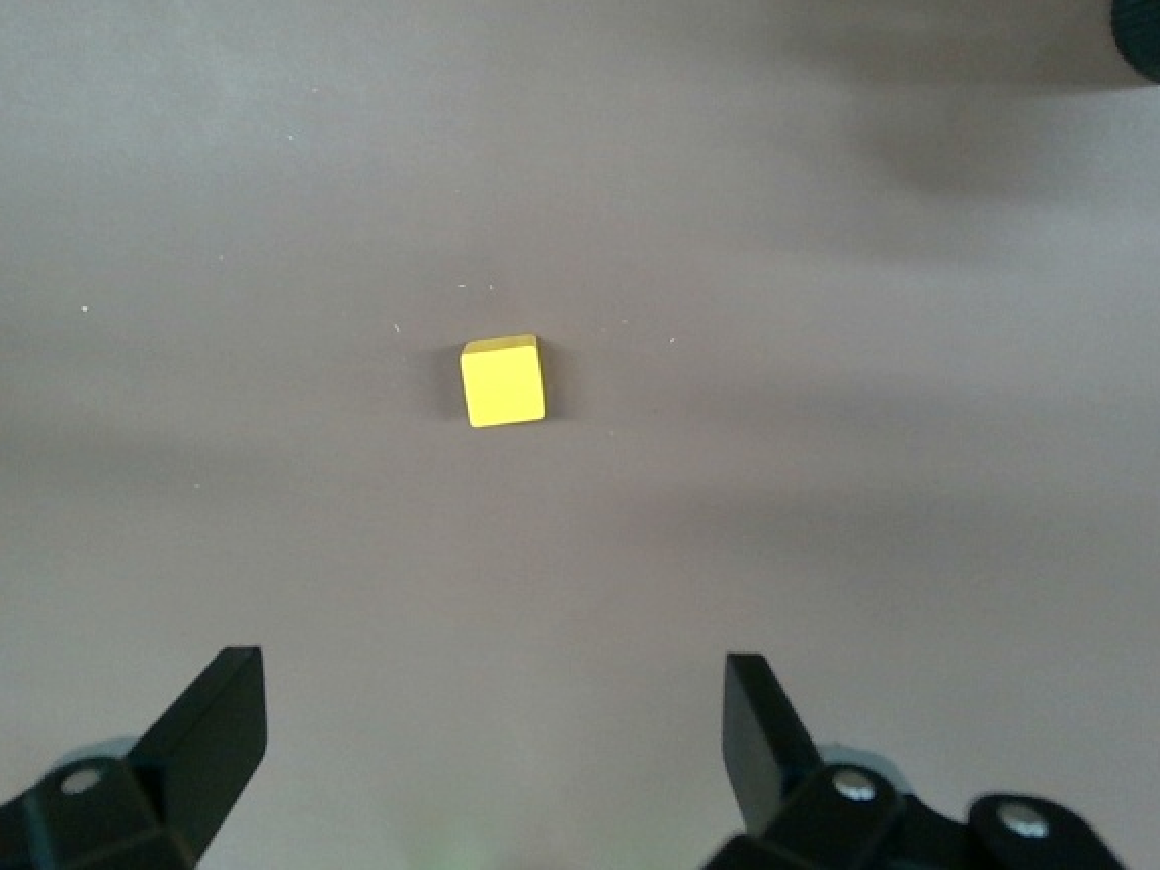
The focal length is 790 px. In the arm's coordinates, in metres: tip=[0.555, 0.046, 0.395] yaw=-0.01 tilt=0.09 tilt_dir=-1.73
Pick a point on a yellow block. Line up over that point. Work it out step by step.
Yellow block: at (501, 365)
Where the gripper would land: (538, 369)
Offset right in the picture ≈ -0.024 m
Offset up in the picture ≈ 0.004 m
Picture right, in the arm's axes = (cos(yaw), sin(yaw)) = (cos(-0.01), sin(-0.01)) = (1.000, -0.010)
Picture up, in the arm's axes = (-sin(yaw), cos(yaw)) = (0.010, 1.000)
Move = offset right × picture right + offset up × picture up = -0.024 × (1.000, -0.010) + 0.004 × (0.010, 1.000) = (-0.024, 0.004) m
Goal = tip + move = (0.555, 0.046) + (-0.024, 0.004) = (0.531, 0.050) m
Distance to move = √((-0.024)² + 0.004²) = 0.024 m
Already lined up (within 0.02 m)? 0.024 ≥ 0.02, so no
